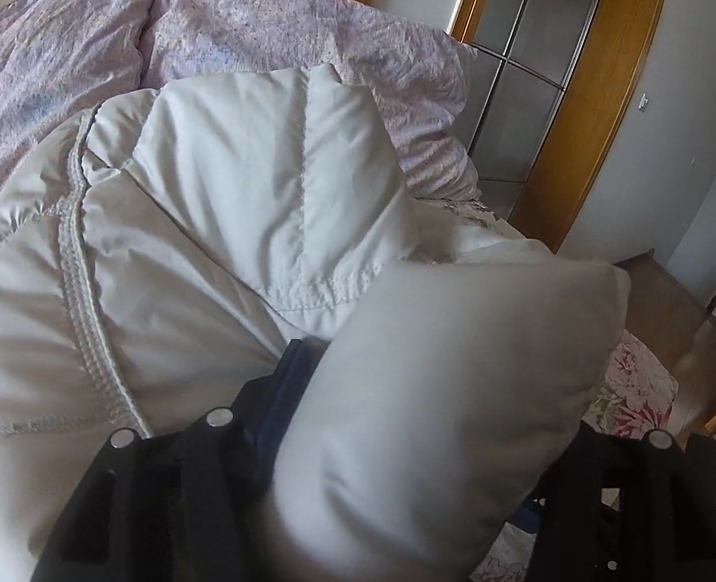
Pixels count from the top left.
Q1. Tell me the distance from the viewpoint to the point at column 559, row 202.
A. 137.2 cm B. 365.1 cm C. 223.8 cm
A1. A. 137.2 cm

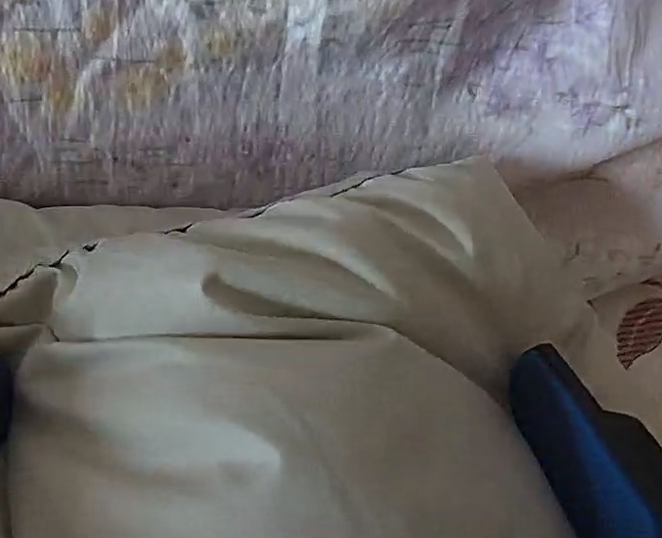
Q2. Tell me the distance from the viewpoint to the point at column 577, row 133.
A. 7.7 cm B. 14.3 cm C. 4.1 cm
A2. B. 14.3 cm

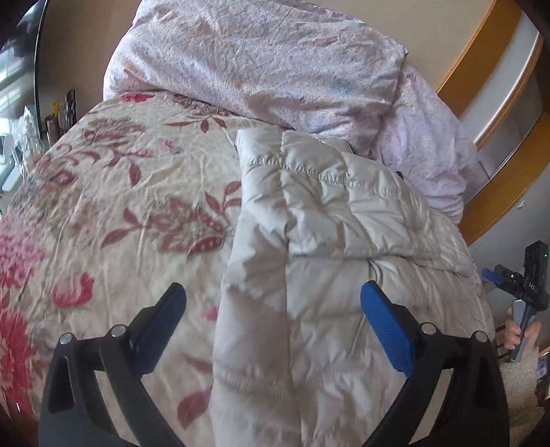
Q3. Tell me the distance from the viewpoint to the point at column 211, row 83.
A. 15.8 cm B. 32.2 cm
A3. B. 32.2 cm

